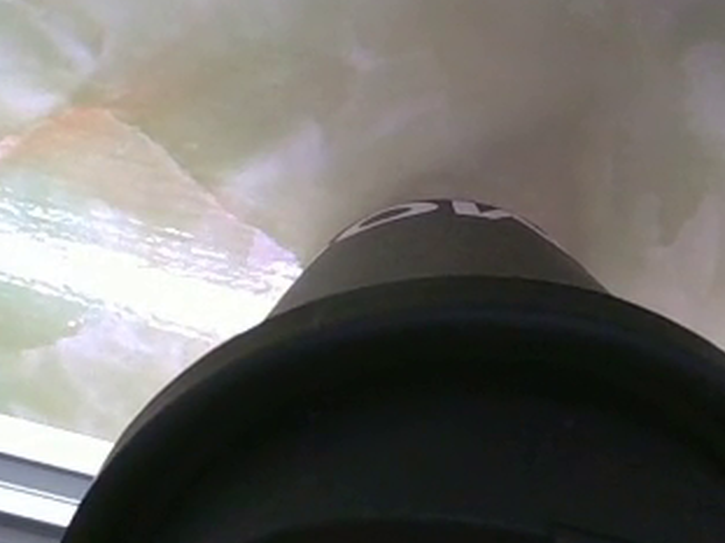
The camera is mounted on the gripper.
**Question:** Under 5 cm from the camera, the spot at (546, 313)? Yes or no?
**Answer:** no

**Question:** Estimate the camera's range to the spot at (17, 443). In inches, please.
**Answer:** The depth is 8.4 in.

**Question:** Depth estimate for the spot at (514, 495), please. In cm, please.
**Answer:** Maybe 7.5 cm.

